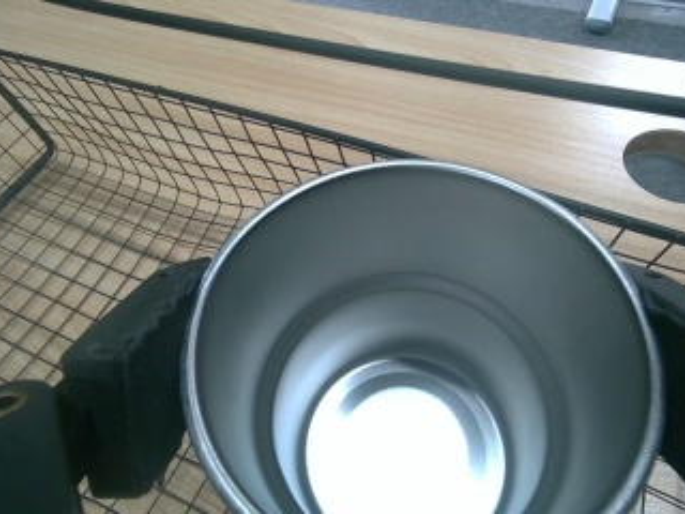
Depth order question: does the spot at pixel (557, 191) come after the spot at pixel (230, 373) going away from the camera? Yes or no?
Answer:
yes
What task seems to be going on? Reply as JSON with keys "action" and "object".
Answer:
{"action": "gripping", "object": "metal cup"}
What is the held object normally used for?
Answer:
It is normally used for holding drinks.
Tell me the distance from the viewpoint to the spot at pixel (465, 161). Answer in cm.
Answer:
24.4
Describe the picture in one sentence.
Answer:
A black gripper holds an empty shiny metal cup over a dark wire basket, with a light wooden surface around it.
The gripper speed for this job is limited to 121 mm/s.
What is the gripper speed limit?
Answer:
The gripper speed limit is 121 mm/s.
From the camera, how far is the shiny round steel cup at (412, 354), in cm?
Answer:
11.6
